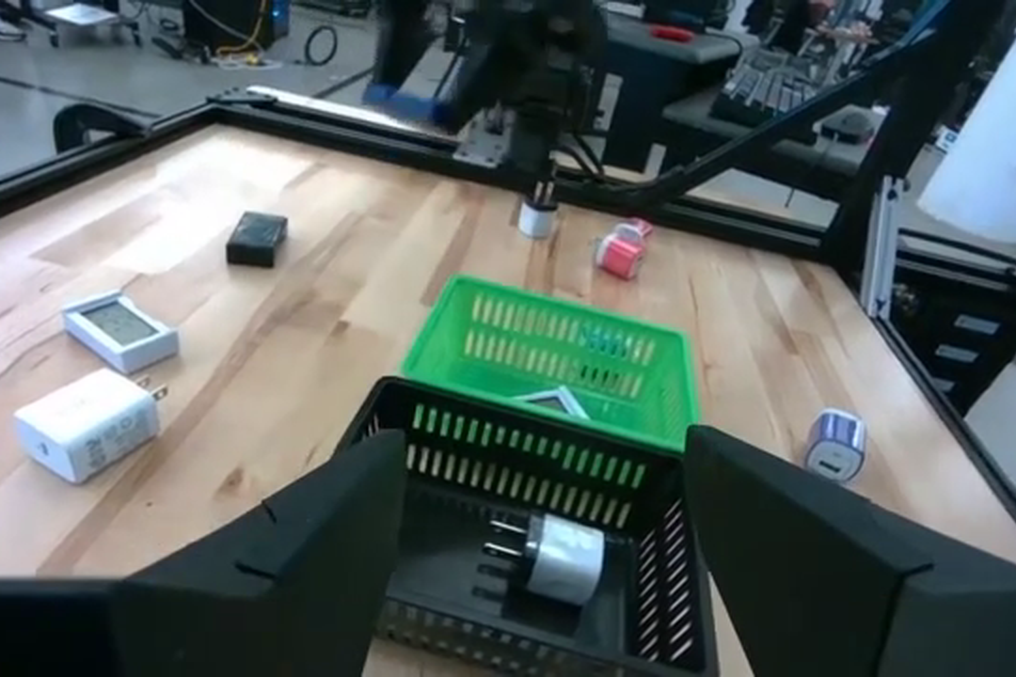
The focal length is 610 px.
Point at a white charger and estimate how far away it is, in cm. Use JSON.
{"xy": [87, 424], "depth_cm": 27.0}
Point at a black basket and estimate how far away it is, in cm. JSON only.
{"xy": [507, 463], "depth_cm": 29.6}
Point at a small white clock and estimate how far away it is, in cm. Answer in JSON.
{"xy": [134, 341], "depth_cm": 34.1}
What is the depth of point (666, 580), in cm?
24.9
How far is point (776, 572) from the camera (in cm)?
7.8
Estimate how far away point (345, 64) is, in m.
4.263
